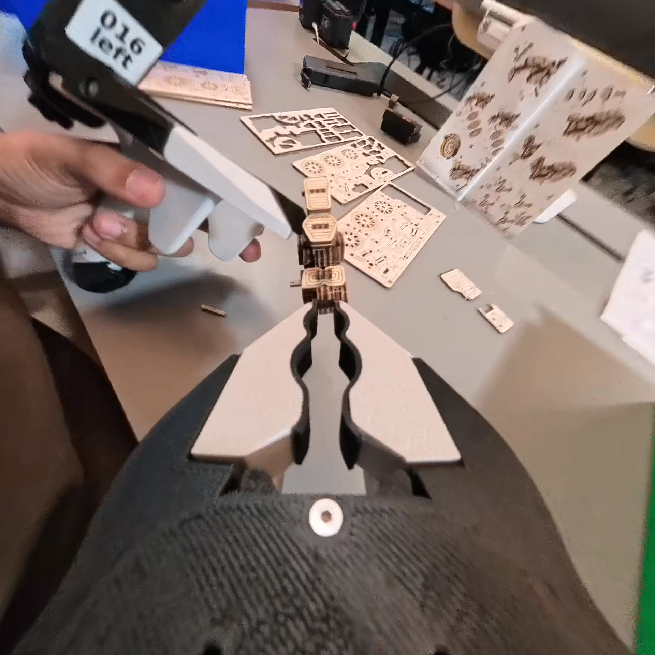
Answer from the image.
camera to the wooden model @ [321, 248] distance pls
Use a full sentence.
The distance from the camera to the wooden model @ [321, 248] is 14.3 centimetres.
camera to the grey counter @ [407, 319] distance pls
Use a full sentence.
The distance from the camera to the grey counter @ [407, 319] is 25.7 centimetres.
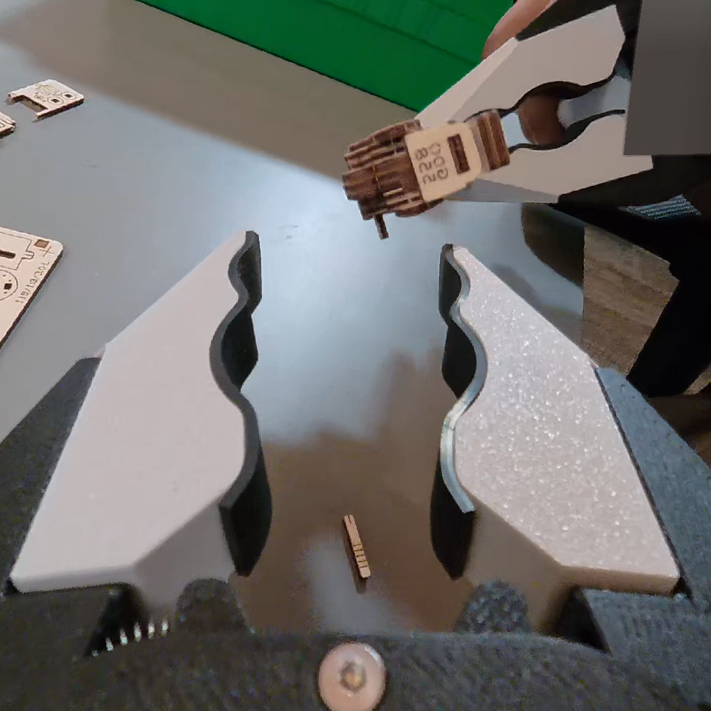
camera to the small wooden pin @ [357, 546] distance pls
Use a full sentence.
The distance from the camera to the small wooden pin @ [357, 546] is 18.5 centimetres.
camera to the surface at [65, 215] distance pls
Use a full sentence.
The distance from the camera to the surface at [65, 215] is 23.6 centimetres.
